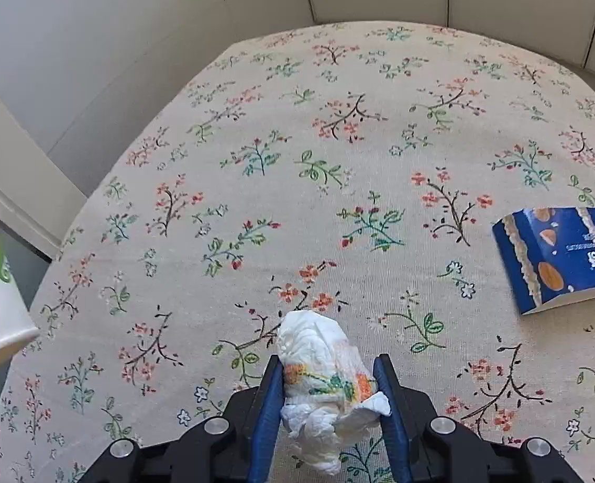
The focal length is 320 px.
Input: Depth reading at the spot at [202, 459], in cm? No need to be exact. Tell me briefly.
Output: Approximately 6 cm.
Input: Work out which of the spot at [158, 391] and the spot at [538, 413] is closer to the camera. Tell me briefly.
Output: The spot at [538, 413] is closer to the camera.
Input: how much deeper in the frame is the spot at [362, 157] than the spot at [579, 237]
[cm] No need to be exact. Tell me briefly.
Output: 9 cm.
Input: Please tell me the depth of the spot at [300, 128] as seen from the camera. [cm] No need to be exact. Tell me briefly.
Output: It's roughly 25 cm from the lens.
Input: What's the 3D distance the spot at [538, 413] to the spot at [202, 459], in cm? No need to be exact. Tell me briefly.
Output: Straight line: 15 cm.
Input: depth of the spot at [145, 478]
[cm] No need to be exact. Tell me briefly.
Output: Around 6 cm.
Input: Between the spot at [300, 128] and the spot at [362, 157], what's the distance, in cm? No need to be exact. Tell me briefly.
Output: Close to 6 cm.
